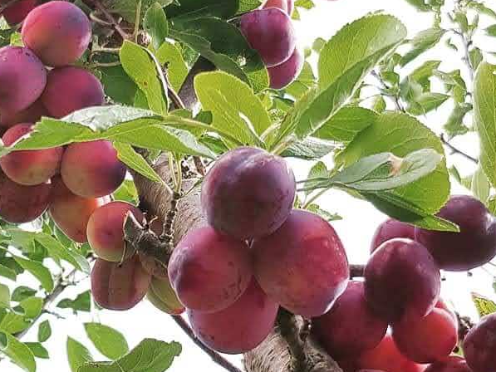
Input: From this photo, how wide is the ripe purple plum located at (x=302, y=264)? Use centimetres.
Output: 3.7cm
